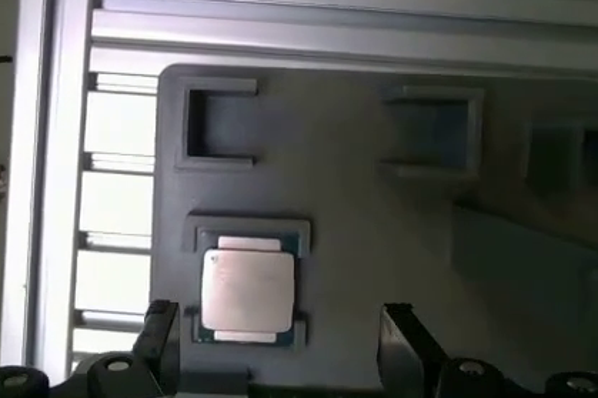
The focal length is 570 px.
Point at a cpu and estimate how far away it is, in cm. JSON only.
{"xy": [247, 288], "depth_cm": 25.8}
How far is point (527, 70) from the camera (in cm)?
27.3
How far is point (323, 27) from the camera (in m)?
0.273
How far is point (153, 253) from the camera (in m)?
0.272
